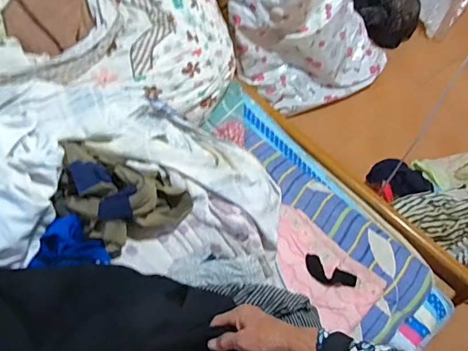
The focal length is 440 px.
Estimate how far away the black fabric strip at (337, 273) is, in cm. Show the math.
Edge pixels: (304, 259), (355, 286)
Real span ≈ 12.3 cm
Span in pixels = √((355 − 304)² + (286 − 259)²) = 58 px
Depth = focal length × real span ÷ span in pixels = 440 × 12.3 ÷ 58 = 93.3 cm
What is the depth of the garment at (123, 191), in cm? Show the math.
Edge pixels: (63, 157), (191, 211)
Real span ≈ 22.6 cm
Span in pixels = √((191 − 63)² + (211 − 157)²) = 139 px
Depth = focal length × real span ÷ span in pixels = 440 × 22.6 ÷ 139 = 71.5 cm
